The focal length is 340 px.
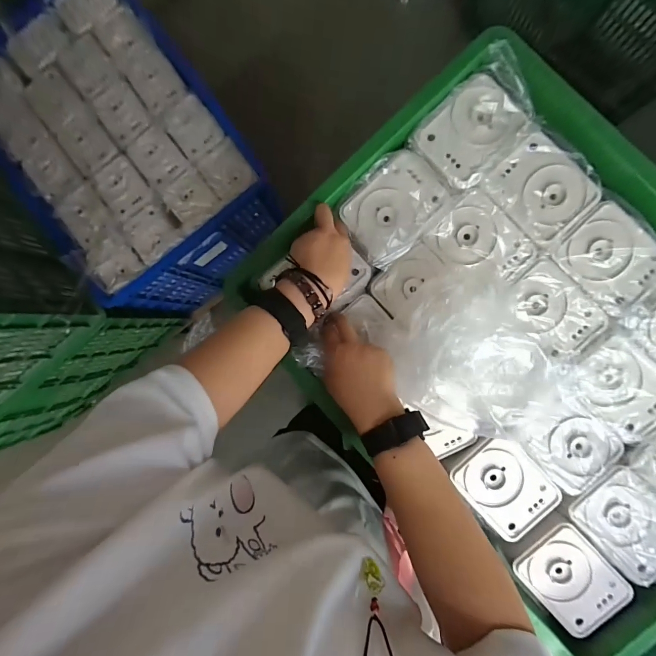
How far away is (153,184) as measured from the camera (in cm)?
74.8

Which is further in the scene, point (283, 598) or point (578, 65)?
point (578, 65)

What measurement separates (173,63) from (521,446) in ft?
3.189

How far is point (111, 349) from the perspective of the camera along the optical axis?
2.954 ft

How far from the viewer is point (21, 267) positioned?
662mm

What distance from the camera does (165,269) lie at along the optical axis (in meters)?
0.769

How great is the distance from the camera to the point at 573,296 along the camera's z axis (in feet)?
1.415

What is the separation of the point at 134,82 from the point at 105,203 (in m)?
0.274

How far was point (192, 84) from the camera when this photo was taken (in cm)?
73.1

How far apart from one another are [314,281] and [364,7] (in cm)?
126.2

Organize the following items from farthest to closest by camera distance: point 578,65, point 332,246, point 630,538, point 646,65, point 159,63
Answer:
point 578,65 → point 646,65 → point 159,63 → point 630,538 → point 332,246

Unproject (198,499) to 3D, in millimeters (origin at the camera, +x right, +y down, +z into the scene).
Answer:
(-84, 111, 221)

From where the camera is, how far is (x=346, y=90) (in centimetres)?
126.1

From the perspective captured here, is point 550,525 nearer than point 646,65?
Yes

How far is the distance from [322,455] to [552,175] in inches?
18.92

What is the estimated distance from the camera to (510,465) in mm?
436

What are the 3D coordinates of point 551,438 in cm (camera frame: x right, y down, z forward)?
(29.0, 14.3, 44.1)

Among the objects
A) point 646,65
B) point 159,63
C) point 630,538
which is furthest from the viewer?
point 646,65

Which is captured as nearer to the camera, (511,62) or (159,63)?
(511,62)

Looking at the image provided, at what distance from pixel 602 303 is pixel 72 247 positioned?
3.191ft

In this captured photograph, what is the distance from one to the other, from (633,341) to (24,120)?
1.218 meters

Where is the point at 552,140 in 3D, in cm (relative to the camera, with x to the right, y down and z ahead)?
(28.1, -23.5, 42.6)

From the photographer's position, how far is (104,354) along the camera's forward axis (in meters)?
0.894
